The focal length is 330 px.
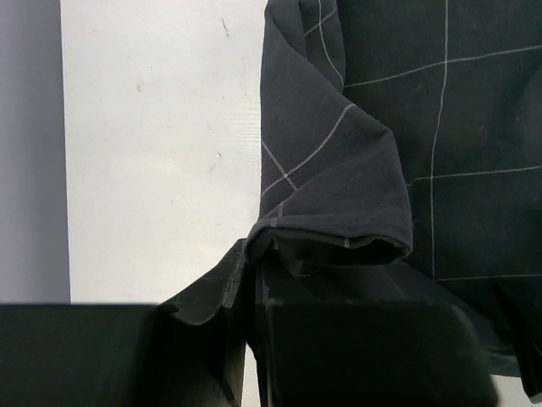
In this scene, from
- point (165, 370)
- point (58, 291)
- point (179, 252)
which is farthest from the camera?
point (58, 291)

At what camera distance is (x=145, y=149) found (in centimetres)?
34.4

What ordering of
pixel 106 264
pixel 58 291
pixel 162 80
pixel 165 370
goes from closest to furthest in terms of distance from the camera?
pixel 165 370 < pixel 162 80 < pixel 106 264 < pixel 58 291

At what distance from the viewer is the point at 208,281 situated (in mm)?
95

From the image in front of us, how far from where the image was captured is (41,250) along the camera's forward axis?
415mm

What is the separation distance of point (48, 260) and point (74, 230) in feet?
0.250

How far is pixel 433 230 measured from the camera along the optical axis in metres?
0.264

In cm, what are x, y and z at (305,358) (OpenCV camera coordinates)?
(0.4, 1.4, 3.0)

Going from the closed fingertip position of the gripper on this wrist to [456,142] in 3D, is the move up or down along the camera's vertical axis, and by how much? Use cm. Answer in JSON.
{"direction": "up", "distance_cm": 6.8}

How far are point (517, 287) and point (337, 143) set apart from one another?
8.39 inches

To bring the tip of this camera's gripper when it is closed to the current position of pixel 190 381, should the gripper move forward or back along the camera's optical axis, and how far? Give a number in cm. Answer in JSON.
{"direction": "back", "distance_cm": 9.9}

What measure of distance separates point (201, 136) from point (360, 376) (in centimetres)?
31.3

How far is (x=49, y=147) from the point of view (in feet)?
1.316

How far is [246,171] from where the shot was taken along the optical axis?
0.313 meters

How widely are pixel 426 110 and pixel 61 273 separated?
0.475 meters

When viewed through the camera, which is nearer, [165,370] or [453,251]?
[165,370]

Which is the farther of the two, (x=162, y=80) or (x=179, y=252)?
(x=179, y=252)

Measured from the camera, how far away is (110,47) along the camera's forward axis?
0.337 meters

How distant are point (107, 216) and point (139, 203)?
0.050m

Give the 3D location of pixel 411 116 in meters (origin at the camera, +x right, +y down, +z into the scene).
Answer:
(0.112, -0.072, 0.256)

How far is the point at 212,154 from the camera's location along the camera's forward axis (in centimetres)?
32.1

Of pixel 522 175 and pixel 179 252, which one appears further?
pixel 179 252

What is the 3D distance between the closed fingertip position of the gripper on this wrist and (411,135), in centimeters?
17.5

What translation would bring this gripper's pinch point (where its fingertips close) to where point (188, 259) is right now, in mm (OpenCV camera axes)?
(-77, 36, 200)

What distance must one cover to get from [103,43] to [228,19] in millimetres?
141

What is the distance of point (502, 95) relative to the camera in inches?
9.33

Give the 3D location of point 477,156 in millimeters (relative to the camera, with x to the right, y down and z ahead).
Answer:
(158, -40, 247)
